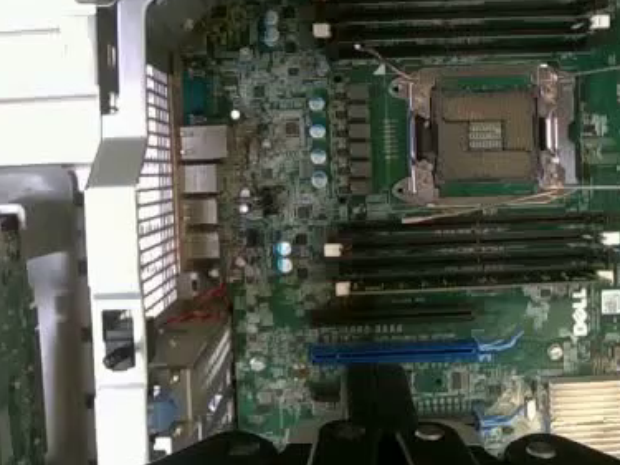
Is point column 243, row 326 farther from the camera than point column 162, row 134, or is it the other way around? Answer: point column 243, row 326
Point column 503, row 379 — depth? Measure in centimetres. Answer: approx. 36.3 cm
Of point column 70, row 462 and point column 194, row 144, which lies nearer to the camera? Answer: point column 194, row 144
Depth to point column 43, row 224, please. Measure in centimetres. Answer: approx. 36.3 cm
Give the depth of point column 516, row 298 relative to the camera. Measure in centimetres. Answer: approx. 35.8 cm
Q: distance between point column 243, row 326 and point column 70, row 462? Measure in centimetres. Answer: approx. 13.4 cm
